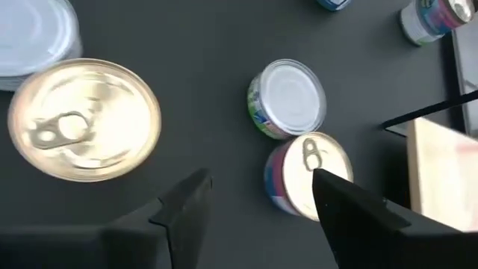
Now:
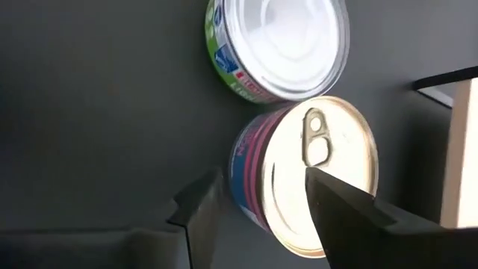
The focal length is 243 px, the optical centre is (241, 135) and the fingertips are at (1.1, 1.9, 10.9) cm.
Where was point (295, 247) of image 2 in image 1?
[311, 216]
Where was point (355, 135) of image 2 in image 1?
[333, 152]
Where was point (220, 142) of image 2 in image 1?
[258, 161]
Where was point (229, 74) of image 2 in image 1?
[262, 124]
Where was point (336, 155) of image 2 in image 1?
[324, 162]
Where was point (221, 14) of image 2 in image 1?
[258, 95]
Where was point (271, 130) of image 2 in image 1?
[285, 152]
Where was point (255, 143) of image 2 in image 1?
[278, 159]
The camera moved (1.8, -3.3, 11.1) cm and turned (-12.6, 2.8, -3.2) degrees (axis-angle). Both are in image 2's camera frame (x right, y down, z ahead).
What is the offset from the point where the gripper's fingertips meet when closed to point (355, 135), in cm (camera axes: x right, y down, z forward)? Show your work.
Match in image 1: (333, 152)
Lens distortion: small
Corrected for the turn = (333, 152) rotated by (12.6, -2.8, 3.2) degrees = (321, 103)
Parallax in x = 321 − 355 = -34 px
Pixels from centre = 321 − 241 = 80 px
Depth = (focal length × move right − pixels from centre × move ahead) / parallax = (243 × 1.8 − 80 × 11.1) / (-34) = (437.4 − 888) / (-34) = -450.6 / (-34) = 13.3 cm
Right of the camera = (x − centre x) × depth / focal length = (355 − 241) × 13.3 / 243 = 6.2 cm
Down from the camera = (y − centre y) × depth / focal length = (135 − 135) × 13.3 / 243 = 0.0 cm
Offset = (right, down, depth) − fingertips = (6.2, 0.0, 13.3) − (1.1, 1.9, 10.9) = (5.1, -1.9, 2.4) cm
If I closed now, would that point be between the fingertips? no
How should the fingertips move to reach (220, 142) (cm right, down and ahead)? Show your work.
Match in image 1: (258, 161)
Lens distortion: small
Corrected for the turn = (258, 161) rotated by (12.6, -2.8, 3.2) degrees = (246, 108)
Parallax in y = 108 − 142 = -34 px
Pixels from centre = 108 − 135 = -27 px
Depth = (focal length × move down − pixels from centre × move ahead) / parallax = (243 × (-3.3) − (-27) × 11.1) / (-34) = (-801.9 − (-299.7)) / (-34) = -502.2 / (-34) = 14.8 cm
Right of the camera = (x − centre x) × depth / focal length = (220 − 241) × 14.8 / 243 = -1.3 cm
Down from the camera = (y − centre y) × depth / focal length = (142 − 135) × 14.8 / 243 = 0.4 cm
Offset = (right, down, depth) − fingertips = (-1.3, 0.4, 14.8) − (1.1, 1.9, 10.9) = (-2.4, -1.5, 3.9) cm
If I closed now, would that point be between the fingertips? no
